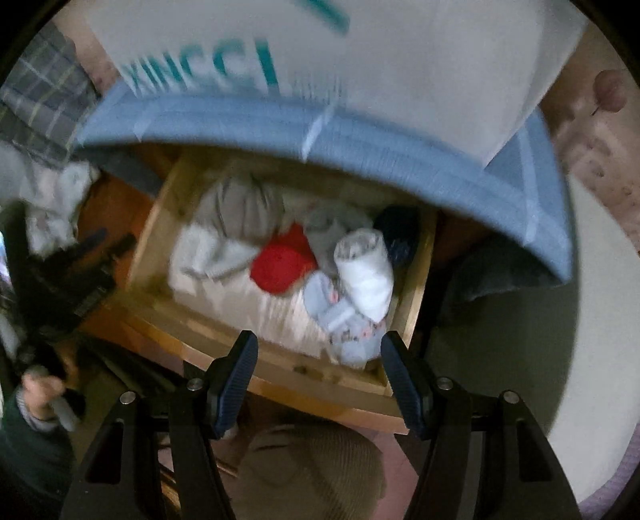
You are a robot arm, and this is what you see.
### 100 mm wide hole, the white roll pass or not
yes

